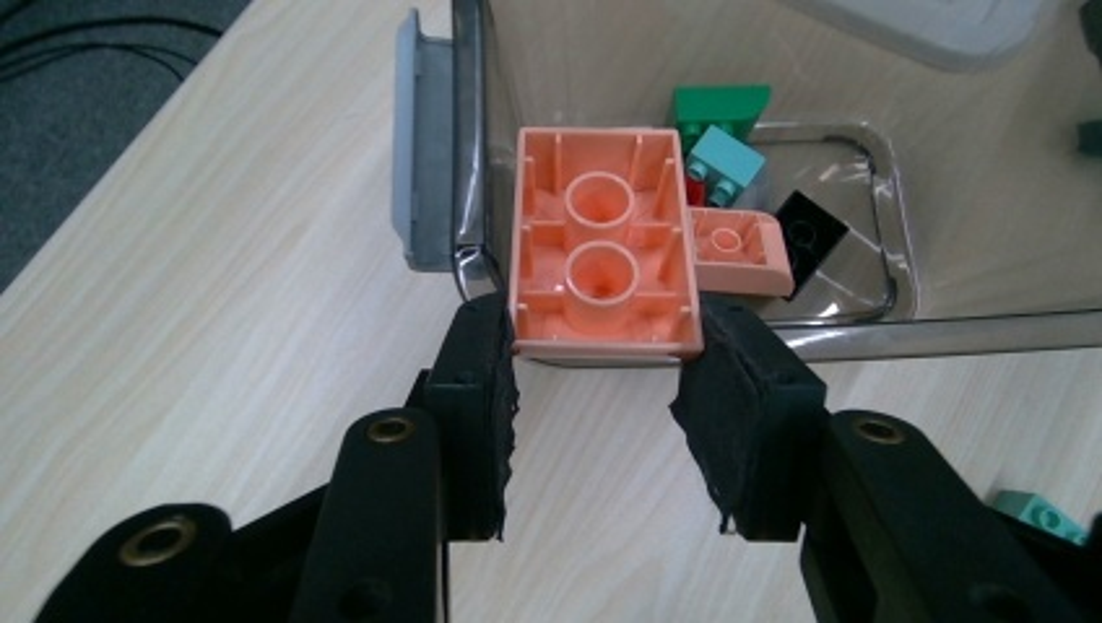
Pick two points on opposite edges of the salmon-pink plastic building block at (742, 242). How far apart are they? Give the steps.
Actual size ~ 3.6 cm
Endpoints: (742, 211), (742, 292)
Apparent size = 292 - 211 = 81 px
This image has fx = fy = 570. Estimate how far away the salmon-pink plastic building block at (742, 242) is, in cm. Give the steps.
Distance = focal length * actual size / apparent size = 570 * 3.6 / 81 = 25.3 cm
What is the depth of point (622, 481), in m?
0.274
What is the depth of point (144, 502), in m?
0.276
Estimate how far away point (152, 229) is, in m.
0.307
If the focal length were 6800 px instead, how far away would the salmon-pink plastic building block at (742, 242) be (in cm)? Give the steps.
Distance = focal length * actual size / apparent size = 6800 * 3.6 / 81 = 302.2 cm
